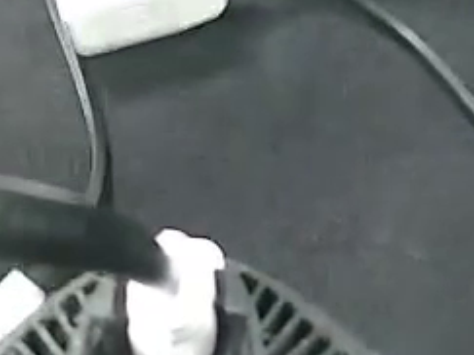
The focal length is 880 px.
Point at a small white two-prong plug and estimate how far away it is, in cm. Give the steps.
Location: (178, 338)
Edge pixels: (128, 323), (218, 326)
Span in pixels = √((218 - 128)² + (326 - 323)²) = 90 px
Physical span ≈ 1.3 cm
Depth = focal length · physical span / span in pixels = 880 · 1.3 / 90 = 12.7 cm
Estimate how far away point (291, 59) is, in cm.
27.5
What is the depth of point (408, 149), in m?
0.258
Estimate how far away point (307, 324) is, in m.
0.114
